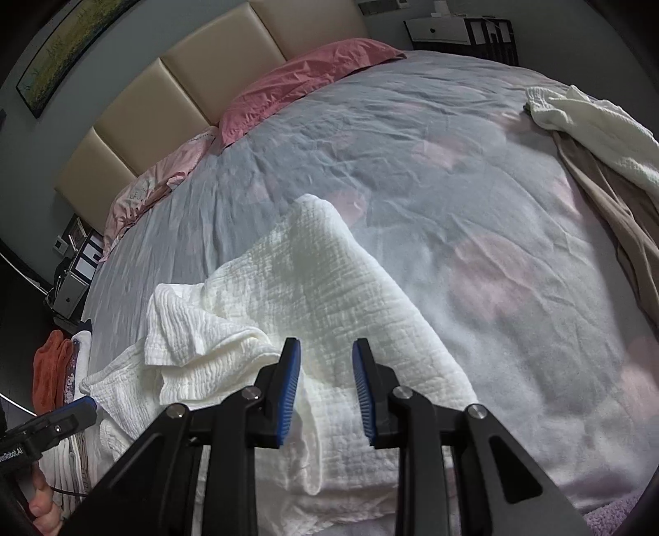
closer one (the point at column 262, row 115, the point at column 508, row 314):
the point at column 508, row 314
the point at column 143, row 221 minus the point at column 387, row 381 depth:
25.0 inches
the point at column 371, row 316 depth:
6.4 inches
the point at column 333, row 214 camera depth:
9.3 inches
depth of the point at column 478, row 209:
7.8 inches
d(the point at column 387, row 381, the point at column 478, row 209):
7.5 inches
